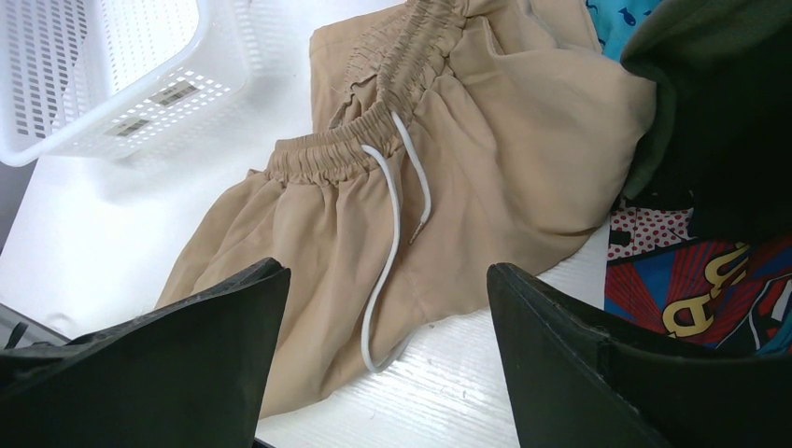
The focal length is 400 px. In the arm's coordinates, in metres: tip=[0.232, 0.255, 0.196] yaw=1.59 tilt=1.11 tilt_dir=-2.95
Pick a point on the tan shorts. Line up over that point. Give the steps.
Tan shorts: at (526, 112)
Where the gripper would land: (459, 289)
Offset right in the image ~ 0.054 m
Offset up in the image ~ 0.129 m
Image right, in the arm's axes = (cos(yaw), sin(yaw)) = (cos(1.59), sin(1.59)) = (-0.019, 1.000)
Image up, in the arm's axes = (-sin(yaw), cos(yaw)) = (-1.000, -0.019)
Move = offset right * image right + offset up * image up = 0.054 * (-0.019, 1.000) + 0.129 * (-1.000, -0.019) = (-0.130, 0.052) m
Target = tip + move = (0.232, 0.255) + (-0.130, 0.052) = (0.102, 0.307) m
Length of the move = sqrt((-0.130)**2 + 0.052**2) = 0.140 m
Lined up already (within 0.02 m)? 0.140 >= 0.02, so no
